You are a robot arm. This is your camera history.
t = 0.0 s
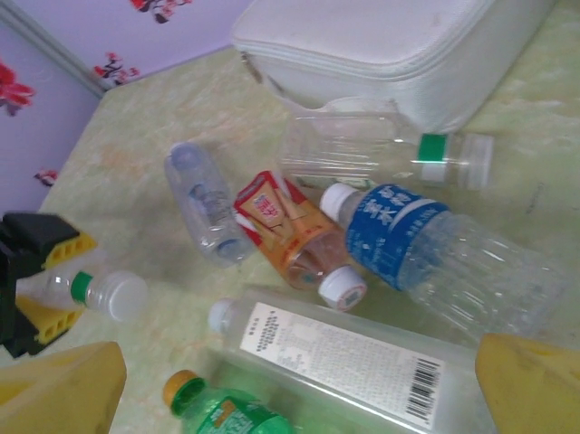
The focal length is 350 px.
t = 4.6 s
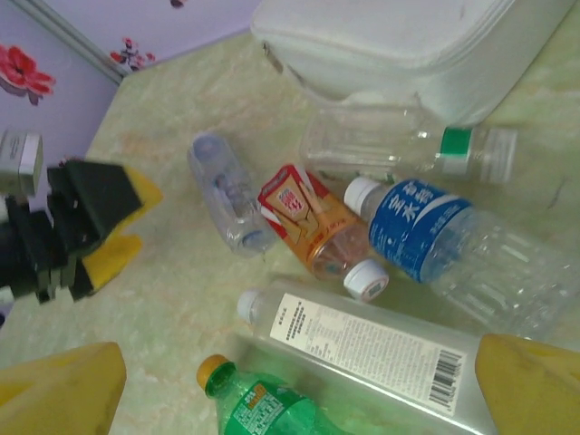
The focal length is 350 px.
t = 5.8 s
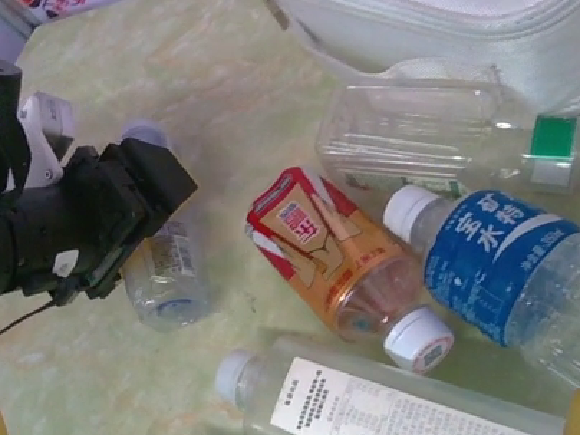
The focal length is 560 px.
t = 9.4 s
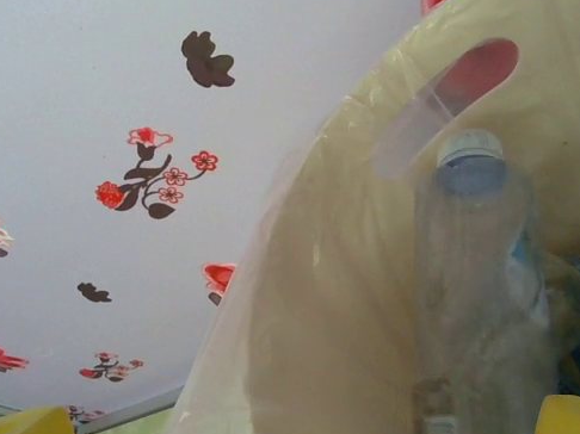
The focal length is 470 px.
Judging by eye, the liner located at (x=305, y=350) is 19.4 cm from the camera.
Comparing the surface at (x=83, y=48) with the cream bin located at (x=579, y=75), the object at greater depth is the surface at (x=83, y=48).
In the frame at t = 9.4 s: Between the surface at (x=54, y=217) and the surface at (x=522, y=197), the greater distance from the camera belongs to the surface at (x=54, y=217).
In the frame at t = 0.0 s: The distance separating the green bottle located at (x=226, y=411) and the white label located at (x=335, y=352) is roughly 8.3 cm.
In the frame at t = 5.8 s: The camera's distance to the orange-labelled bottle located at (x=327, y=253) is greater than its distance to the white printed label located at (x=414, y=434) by 6.1 cm.
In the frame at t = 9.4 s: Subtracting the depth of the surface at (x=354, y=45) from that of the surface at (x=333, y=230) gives -7.7 cm.
